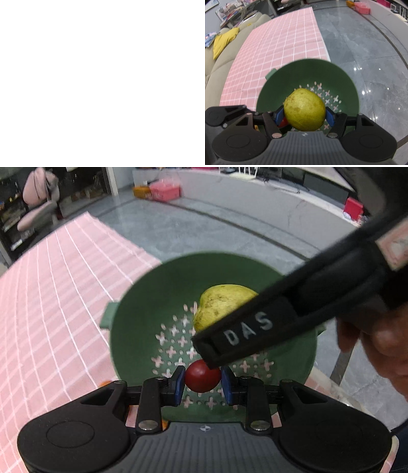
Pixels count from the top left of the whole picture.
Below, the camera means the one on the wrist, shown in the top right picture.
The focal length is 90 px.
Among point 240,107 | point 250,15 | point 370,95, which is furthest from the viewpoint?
point 250,15

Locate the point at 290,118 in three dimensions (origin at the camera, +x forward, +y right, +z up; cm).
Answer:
(11.0, -1.8, -4.1)

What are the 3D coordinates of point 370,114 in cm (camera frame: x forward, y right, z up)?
(50.9, 44.1, -20.0)

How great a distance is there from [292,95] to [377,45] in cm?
109.7

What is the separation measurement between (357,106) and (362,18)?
1.642 m

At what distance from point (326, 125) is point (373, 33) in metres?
1.266

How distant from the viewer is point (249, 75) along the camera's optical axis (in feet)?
1.207

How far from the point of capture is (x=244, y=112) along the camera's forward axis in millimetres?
132

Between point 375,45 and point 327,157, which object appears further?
point 375,45

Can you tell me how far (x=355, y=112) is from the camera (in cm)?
13.2

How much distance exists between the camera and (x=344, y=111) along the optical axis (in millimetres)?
180

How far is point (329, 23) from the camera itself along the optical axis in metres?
1.119

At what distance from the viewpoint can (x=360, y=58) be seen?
2.369 feet

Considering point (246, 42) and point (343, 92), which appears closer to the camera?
point (343, 92)

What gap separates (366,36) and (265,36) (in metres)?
1.048

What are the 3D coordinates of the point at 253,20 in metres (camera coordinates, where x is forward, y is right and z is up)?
(0.967, -0.738, 0.913)

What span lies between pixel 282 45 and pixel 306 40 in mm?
118

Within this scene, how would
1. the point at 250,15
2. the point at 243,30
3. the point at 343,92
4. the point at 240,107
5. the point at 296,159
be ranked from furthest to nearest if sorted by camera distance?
1. the point at 250,15
2. the point at 243,30
3. the point at 343,92
4. the point at 240,107
5. the point at 296,159

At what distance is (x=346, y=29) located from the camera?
96.5 centimetres

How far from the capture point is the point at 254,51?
46.1 cm

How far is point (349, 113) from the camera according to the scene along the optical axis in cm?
15.0

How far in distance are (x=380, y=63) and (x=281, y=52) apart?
2.708ft

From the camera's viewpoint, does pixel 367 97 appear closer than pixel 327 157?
No
